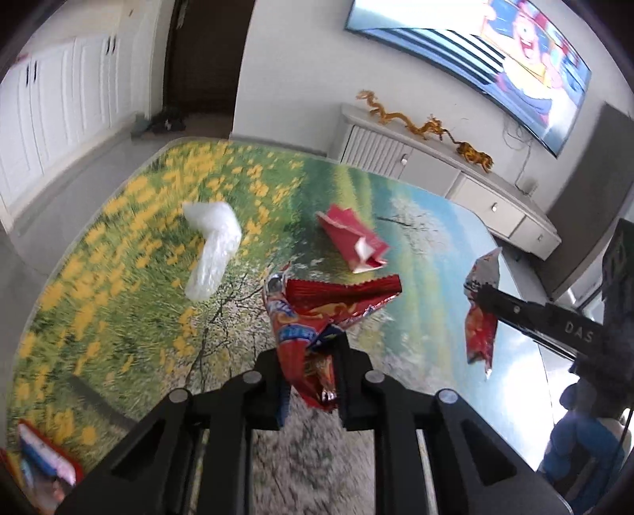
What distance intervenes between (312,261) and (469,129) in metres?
1.412

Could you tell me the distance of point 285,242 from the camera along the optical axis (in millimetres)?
220

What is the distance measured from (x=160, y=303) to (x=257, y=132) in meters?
1.311

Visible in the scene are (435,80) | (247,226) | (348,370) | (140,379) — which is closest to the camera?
(348,370)

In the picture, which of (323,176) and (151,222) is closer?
(151,222)

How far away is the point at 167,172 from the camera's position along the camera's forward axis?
254 mm

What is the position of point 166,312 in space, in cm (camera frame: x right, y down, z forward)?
(-10.5, 3.3, 14.9)

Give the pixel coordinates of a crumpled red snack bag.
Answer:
[317, 313]

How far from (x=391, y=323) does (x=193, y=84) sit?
2174mm

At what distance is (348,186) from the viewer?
12.39 inches

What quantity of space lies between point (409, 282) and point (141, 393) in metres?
0.242

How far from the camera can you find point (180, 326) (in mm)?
146

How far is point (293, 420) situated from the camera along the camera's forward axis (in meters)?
0.125

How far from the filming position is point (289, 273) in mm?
198

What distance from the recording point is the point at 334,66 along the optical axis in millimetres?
869

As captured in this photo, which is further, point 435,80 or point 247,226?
point 435,80

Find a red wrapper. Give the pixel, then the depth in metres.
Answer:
(355, 241), 0.201 metres

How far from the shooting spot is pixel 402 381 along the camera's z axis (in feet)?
0.515

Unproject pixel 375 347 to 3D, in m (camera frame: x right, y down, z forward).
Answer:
(0.046, 0.061, 0.172)

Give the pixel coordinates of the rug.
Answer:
(119, 245)

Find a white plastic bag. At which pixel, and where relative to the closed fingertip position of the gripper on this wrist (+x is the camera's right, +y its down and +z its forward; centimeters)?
(212, 247), offset (-7.2, -4.9, 3.2)
